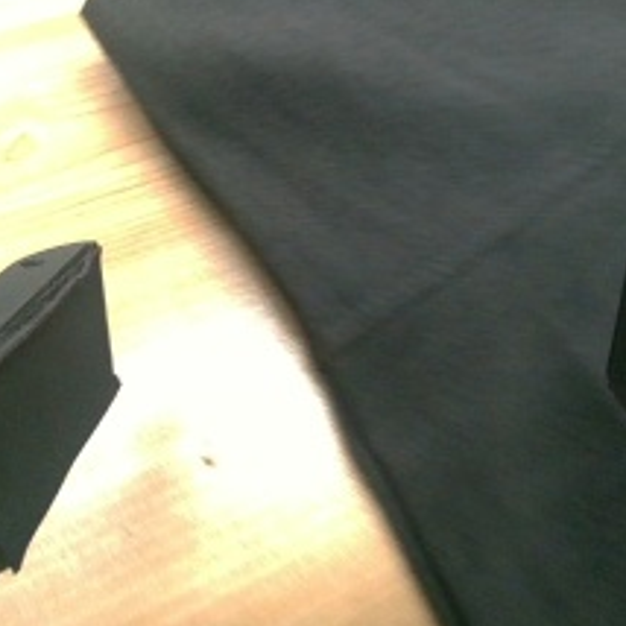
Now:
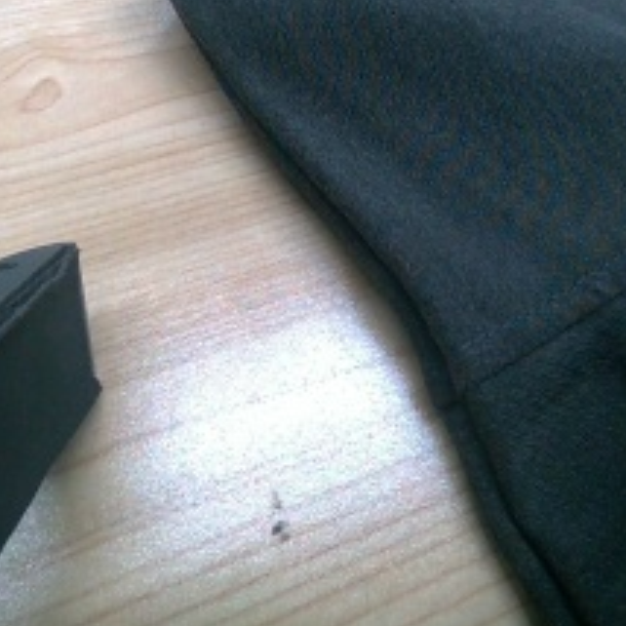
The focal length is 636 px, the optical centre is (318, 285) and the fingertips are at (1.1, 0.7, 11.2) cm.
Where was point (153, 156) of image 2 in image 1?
[110, 192]
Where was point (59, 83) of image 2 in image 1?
[34, 137]
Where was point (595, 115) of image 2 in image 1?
[439, 146]
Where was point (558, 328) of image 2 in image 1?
[402, 306]
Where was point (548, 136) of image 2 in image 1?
[405, 161]
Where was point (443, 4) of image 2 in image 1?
[324, 68]
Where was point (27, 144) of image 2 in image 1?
[12, 188]
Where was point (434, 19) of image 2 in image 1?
[317, 80]
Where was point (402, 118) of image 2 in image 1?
[295, 155]
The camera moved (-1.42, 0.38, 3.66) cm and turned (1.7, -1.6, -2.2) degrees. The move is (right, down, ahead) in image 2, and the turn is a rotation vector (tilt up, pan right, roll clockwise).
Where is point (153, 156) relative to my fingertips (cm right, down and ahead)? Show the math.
Same point in image 1: (110, 192)
Lens distortion: small
Without the rotation = (110, 192) rotated by (-1.7, 1.6, 2.2) degrees = (134, 204)
Parallax in y = 204 - 156 = 48 px
Pixels from centre = 204 - 285 = -81 px
Depth = (focal length × move down - pixels from centre × move ahead) / parallax = (636 × 0.38 - (-81) × 3.66) / 48 = (241.68 - (-296.46)) / 48 = 538.14 / 48 = 11.2 cm
Right of the camera = (x - centre x) × depth / focal length = (153 - 318) × 11.2 / 636 = -2.9 cm
Down from the camera = (y - centre y) × depth / focal length = (156 - 285) × 11.2 / 636 = -2.3 cm
From the fingertips = (right, down, depth) - fingertips = (-2.9, -2.3, 11.2) - (1.1, 0.7, 11.2) = (-4.0, -3.0, 0.0) cm
Would the fingertips close on that exact spot? no
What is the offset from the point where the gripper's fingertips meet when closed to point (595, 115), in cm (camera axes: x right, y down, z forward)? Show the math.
Same point in image 1: (439, 146)
Lens distortion: small
Without the rotation = (439, 146) rotated by (-1.7, 1.6, 2.2) degrees = (462, 170)
Parallax in x = 462 - 595 = -133 px
Pixels from centre = 462 - 318 = 144 px
Depth = (focal length × move right - pixels from centre × move ahead) / parallax = (636 × (-1.42) - 144 × 3.66) / (-133) = (-903.12 - 527.04) / (-133) = -1430.16 / (-133) = 10.8 cm
Right of the camera = (x - centre x) × depth / focal length = (595 - 318) × 10.8 / 636 = 4.7 cm
Down from the camera = (y - centre y) × depth / focal length = (115 - 285) × 10.8 / 636 = -2.9 cm
From the fingertips = (right, down, depth) - fingertips = (4.7, -2.9, 10.8) - (1.1, 0.7, 11.2) = (3.6, -3.6, -0.4) cm
Would the fingertips close on that exact spot? no
